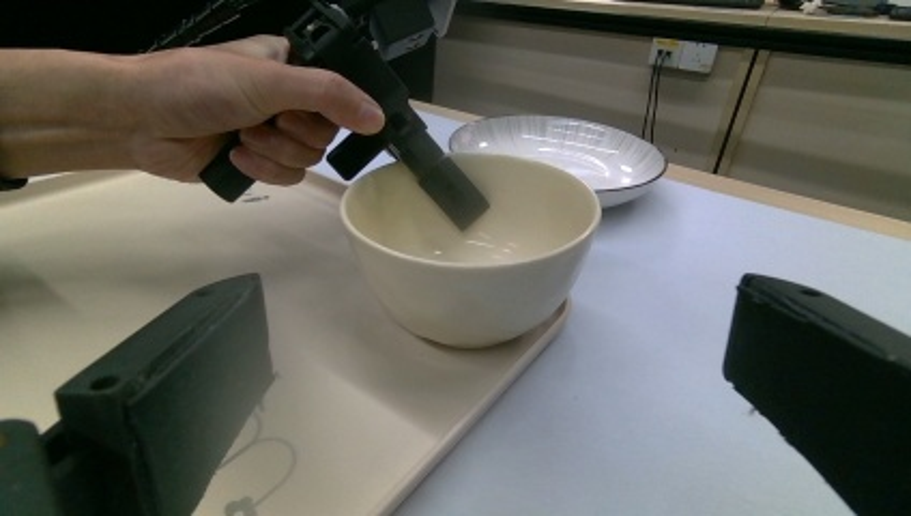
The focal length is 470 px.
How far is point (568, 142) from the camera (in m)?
0.46
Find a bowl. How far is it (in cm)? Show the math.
Position in the image: (473, 284)
Endpoints: (353, 251), (587, 251)
Apparent span = 587 − 353 = 234 px
Physical span ≈ 10.2 cm
Distance = focal length × physical span ÷ apparent span = 470 × 10.2 ÷ 234 = 20.5 cm
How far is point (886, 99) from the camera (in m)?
1.10
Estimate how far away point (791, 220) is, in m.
0.36
